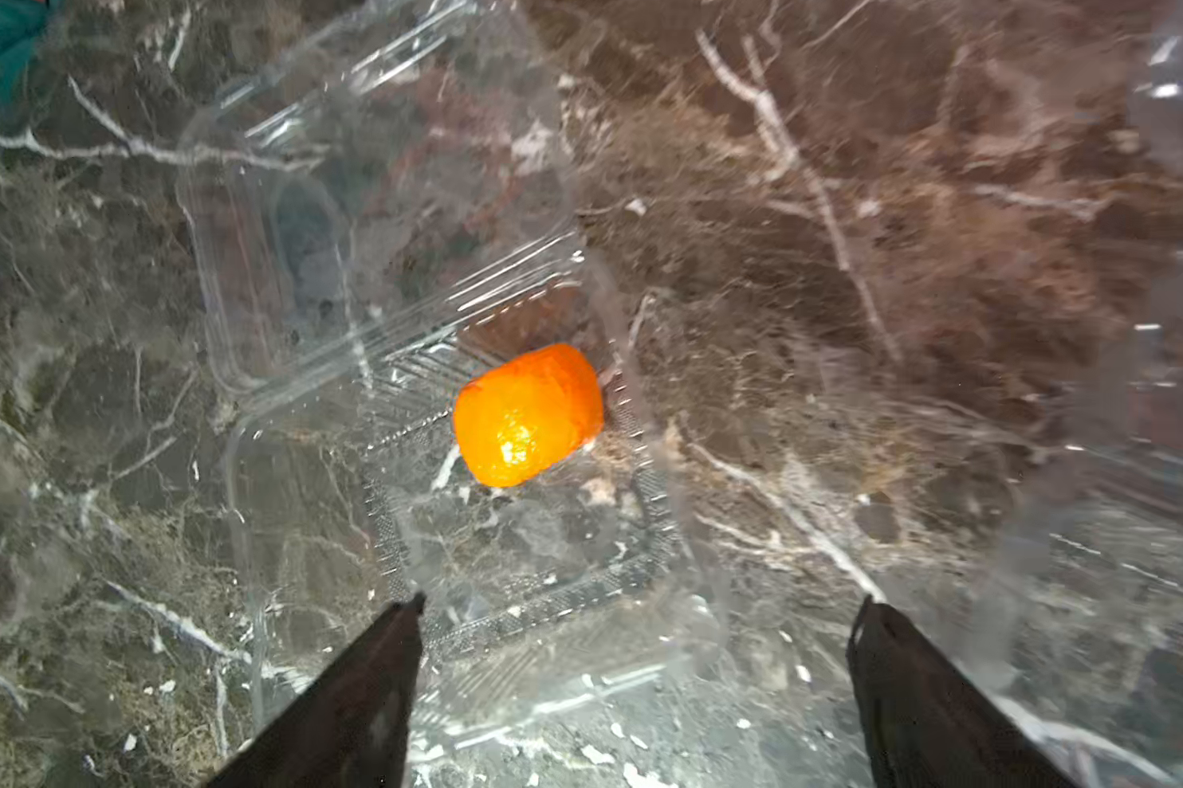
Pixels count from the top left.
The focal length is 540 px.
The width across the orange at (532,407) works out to 0.04 meters.
